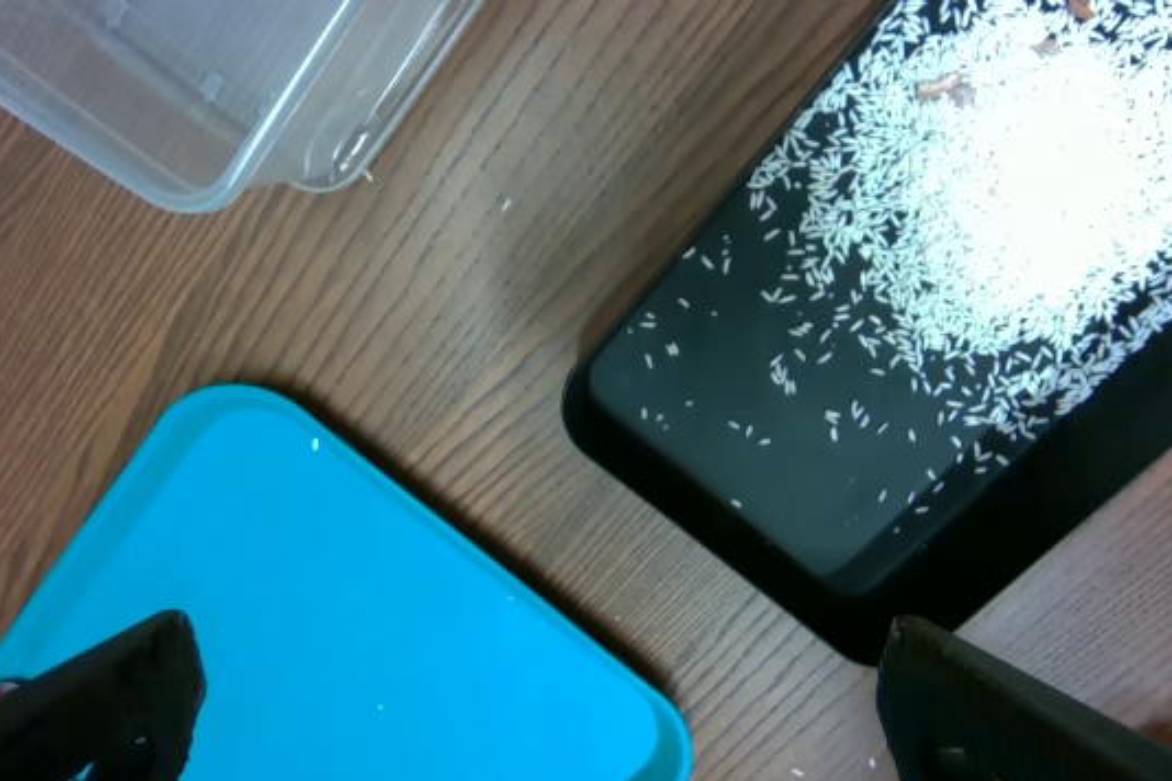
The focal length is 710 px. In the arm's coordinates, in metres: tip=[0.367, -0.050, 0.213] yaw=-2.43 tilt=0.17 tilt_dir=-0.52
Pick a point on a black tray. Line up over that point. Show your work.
Black tray: pixel (933, 558)
Where the gripper would land: (567, 335)
Gap right in the picture ≈ 0.164 m
Gap up in the picture ≈ -0.095 m
Picture right, in the arm's axes = (cos(yaw), sin(yaw)) = (cos(-2.43), sin(-2.43)) = (-0.757, -0.653)
Picture up, in the arm's axes = (-sin(yaw), cos(yaw)) = (0.653, -0.757)
Move = gap right · picture right + gap up · picture up = 0.164 · (-0.757, -0.653) + (-0.095) · (0.653, -0.757) = (-0.186, -0.035) m
Target = tip + move = (0.367, -0.050) + (-0.186, -0.035) = (0.181, -0.085) m
Distance to move = √((-0.186)² + (-0.035)²) = 0.189 m
Already lined up (within 0.02 m)? 0.189 ≥ 0.02, so no
